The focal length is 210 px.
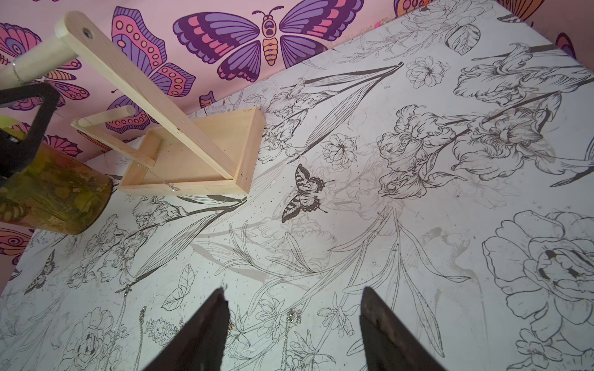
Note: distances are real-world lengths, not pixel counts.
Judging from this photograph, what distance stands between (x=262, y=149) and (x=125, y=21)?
35.0cm

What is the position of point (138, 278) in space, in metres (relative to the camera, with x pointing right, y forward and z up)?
(-0.262, 0.355, -0.154)

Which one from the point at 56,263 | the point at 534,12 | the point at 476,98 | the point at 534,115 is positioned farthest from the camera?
the point at 56,263

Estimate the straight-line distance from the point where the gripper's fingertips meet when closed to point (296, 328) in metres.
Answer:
0.176

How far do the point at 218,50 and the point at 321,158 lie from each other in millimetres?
335

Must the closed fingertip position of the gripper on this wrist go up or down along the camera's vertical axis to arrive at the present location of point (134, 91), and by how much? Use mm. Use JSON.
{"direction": "up", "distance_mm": 131}

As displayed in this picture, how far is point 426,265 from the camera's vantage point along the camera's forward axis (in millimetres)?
218

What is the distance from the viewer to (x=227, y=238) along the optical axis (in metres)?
0.324

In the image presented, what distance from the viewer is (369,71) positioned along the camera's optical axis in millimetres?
372

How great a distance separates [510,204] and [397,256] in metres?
0.124

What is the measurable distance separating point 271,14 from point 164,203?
0.410m

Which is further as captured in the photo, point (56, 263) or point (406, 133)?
point (56, 263)

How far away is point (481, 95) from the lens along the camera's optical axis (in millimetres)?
277

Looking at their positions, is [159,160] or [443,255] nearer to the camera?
[443,255]

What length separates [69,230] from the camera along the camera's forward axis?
1.540ft

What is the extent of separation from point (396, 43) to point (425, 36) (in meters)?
0.046

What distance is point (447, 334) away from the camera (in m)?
0.190

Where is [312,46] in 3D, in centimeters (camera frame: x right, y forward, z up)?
(4.7, 46.7, 28.4)

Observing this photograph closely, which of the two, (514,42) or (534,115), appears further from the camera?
(514,42)

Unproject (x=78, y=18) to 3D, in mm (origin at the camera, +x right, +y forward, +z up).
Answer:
(-165, 161, 118)

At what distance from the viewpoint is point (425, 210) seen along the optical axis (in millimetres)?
242

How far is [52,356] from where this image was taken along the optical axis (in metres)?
0.348

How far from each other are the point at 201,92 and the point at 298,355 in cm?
53.9

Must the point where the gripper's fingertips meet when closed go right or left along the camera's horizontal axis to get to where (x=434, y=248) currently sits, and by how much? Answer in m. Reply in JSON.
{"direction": "right", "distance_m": 0.152}

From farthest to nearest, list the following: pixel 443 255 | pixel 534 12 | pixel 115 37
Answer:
pixel 115 37, pixel 534 12, pixel 443 255

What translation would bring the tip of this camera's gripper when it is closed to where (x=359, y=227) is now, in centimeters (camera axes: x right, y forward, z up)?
(8.4, 16.5, -0.2)

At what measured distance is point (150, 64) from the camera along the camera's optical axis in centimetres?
46.1
